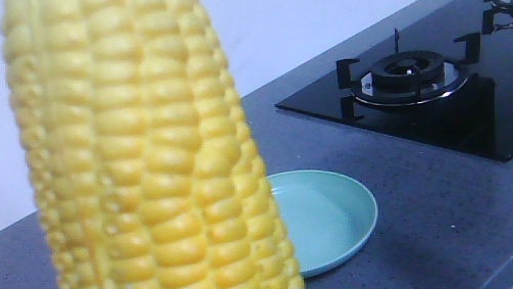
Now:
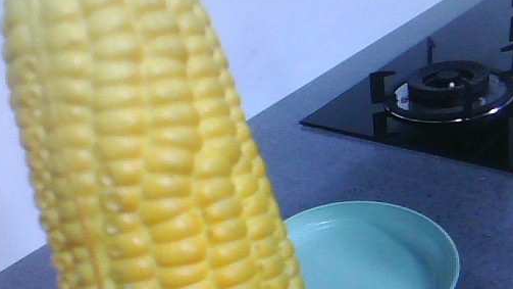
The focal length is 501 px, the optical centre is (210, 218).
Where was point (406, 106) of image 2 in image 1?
[370, 92]
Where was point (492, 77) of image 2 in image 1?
[446, 65]
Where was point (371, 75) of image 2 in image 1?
[338, 62]
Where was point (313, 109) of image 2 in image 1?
[289, 94]
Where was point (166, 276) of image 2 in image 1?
moved
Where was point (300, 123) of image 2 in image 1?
[275, 106]
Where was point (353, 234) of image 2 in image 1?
[302, 198]
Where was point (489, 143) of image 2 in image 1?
[433, 123]
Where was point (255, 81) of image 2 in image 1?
[239, 68]
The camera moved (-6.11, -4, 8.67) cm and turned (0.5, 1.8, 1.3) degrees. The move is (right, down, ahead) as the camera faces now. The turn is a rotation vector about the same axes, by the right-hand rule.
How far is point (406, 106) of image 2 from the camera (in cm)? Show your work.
Same point in image 1: (370, 92)
Lens distortion: small
Corrected for the turn = (370, 92) rotated by (-0.5, -1.8, -1.3) degrees = (350, 94)
Parallax in x = 350 - 406 = -56 px
Pixels from centre = 350 - 210 = 140 px
Depth = (focal length * move right - pixels from centre * move ahead) / parallax = (501 * (-6.11) - 140 * 8.67) / (-56) = (-3061.11 - 1213.8) / (-56) = -4274.91 / (-56) = 76.3 cm
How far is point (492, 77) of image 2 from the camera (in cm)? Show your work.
Same point in image 1: (446, 65)
Lens distortion: small
Corrected for the turn = (446, 65) rotated by (-0.5, -1.8, -1.3) degrees = (423, 67)
Parallax in x = 423 - 492 = -69 px
Pixels from centre = 423 - 210 = 213 px
Depth = (focal length * move right - pixels from centre * move ahead) / parallax = (501 * (-6.11) - 213 * 8.67) / (-69) = (-3061.11 - 1846.71) / (-69) = -4907.82 / (-69) = 71.1 cm
